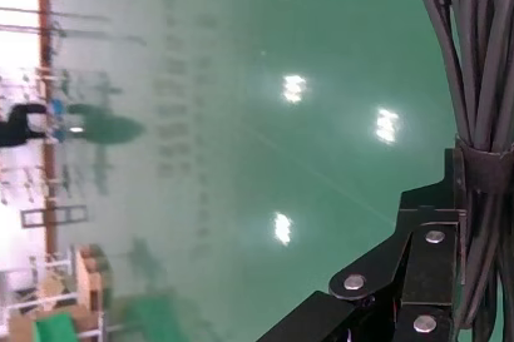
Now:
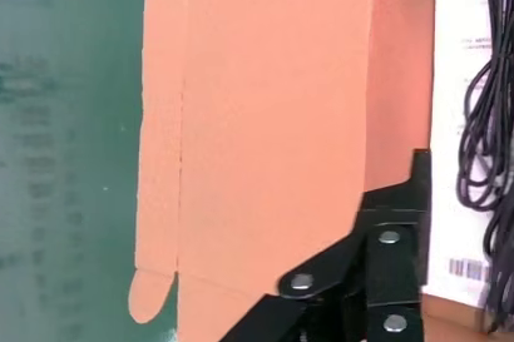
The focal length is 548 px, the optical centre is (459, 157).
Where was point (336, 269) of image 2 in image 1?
on the gripper
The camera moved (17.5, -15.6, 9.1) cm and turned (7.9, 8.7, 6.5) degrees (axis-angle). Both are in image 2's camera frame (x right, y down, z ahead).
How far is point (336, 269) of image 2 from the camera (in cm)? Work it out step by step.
In image 1: it moves with the camera, so can't triangulate
Estimated depth ≈ 11.4 cm
